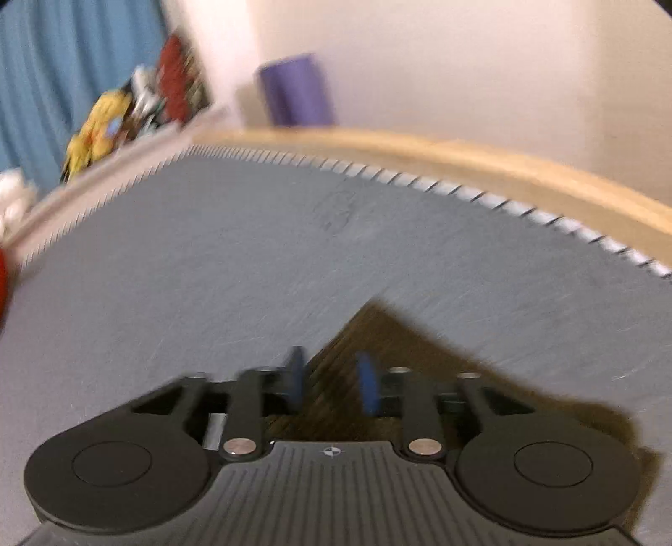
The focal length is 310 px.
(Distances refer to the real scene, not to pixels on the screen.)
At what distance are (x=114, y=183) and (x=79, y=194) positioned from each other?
0.135 m

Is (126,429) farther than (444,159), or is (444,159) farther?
(444,159)

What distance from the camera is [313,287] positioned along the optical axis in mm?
272

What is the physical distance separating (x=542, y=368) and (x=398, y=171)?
32.7 centimetres

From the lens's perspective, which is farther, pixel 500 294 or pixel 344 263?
pixel 344 263

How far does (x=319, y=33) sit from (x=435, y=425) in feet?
3.372

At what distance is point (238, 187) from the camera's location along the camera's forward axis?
0.514 m

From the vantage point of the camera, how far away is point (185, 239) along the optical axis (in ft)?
1.335

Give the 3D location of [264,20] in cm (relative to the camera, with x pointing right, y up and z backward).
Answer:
(-25.1, 92.7, -79.4)

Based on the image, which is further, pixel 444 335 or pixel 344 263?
pixel 344 263

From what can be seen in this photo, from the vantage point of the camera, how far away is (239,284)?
297 millimetres

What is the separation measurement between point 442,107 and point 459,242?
576 millimetres

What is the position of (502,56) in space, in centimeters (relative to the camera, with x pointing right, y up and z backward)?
(36.0, 49.1, -47.4)

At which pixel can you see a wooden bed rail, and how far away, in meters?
(461, 159), 0.339 meters

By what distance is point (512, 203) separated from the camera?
30.8cm

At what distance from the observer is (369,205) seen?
36.3cm

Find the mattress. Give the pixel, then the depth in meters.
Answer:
(210, 261), 0.345 meters

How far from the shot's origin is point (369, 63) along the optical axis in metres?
0.703

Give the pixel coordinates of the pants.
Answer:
(370,332)

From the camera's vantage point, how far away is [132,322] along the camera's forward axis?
0.291 m
